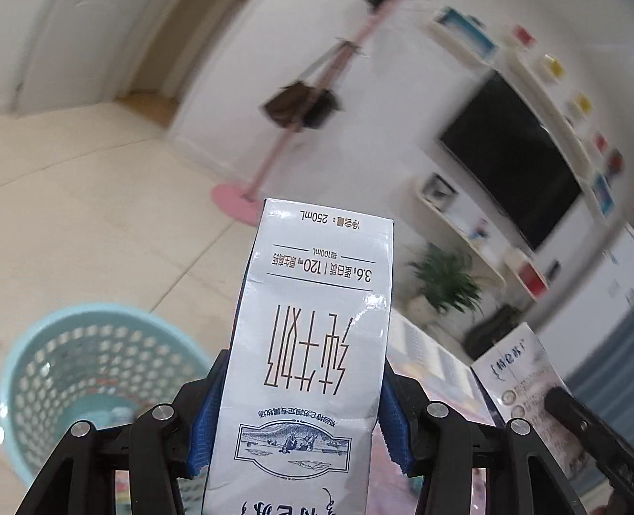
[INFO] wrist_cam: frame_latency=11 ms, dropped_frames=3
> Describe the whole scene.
A black gripper holds an upside-down carton in a room with pale floor tiles and white walls. Around it are a plastic basket with holes, a stand with bags hanging on it, and a green potted plant. A dark screen and shelves with small items are on the wall, and the view is tilted.
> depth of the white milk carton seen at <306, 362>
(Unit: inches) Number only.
3.6
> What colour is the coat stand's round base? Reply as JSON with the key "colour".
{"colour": "pink"}
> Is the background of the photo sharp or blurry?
Somewhat blurry
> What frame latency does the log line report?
11 ms
